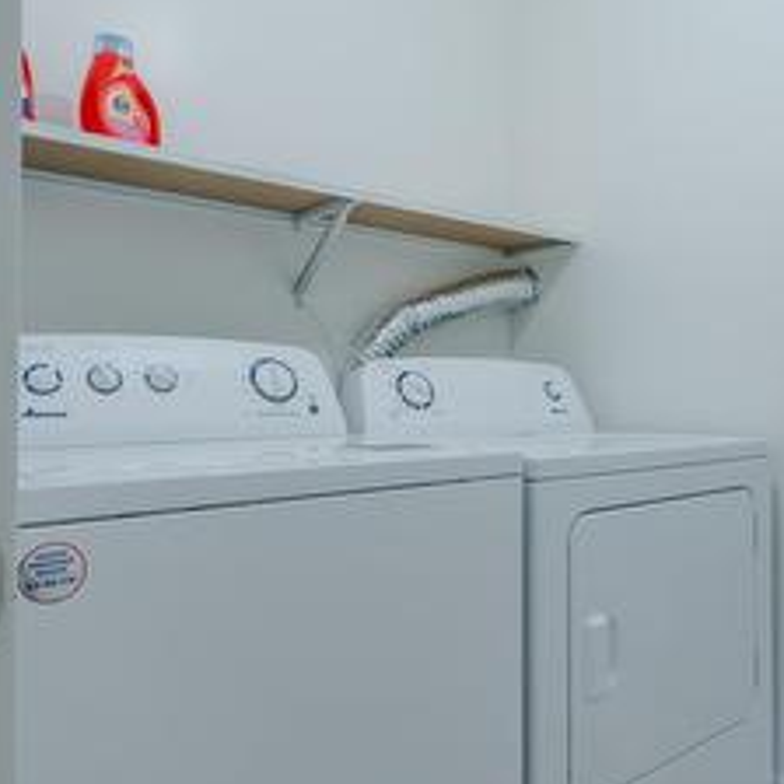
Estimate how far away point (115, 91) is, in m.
1.527
